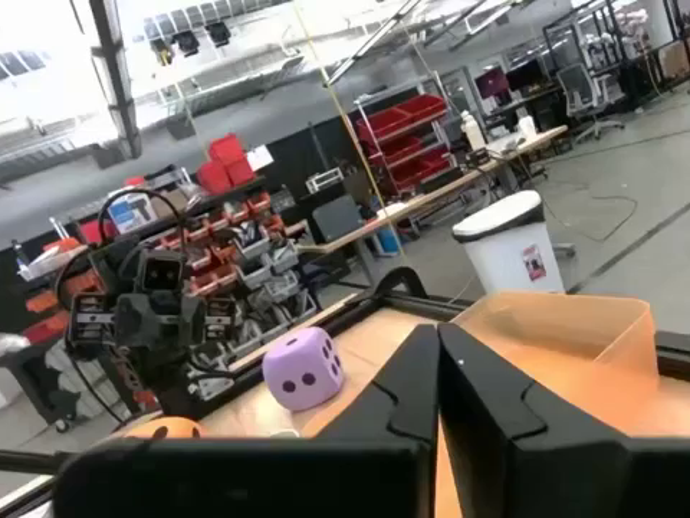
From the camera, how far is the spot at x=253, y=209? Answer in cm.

Around 242.7cm.

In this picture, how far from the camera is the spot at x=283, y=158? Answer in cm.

Around 486.3cm.

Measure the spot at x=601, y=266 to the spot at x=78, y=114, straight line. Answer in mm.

Around 4237mm.

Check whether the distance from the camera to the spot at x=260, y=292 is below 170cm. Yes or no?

No.

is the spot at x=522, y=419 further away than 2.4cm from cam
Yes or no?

Yes.

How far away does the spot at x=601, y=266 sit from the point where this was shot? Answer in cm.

Around 252.3cm.

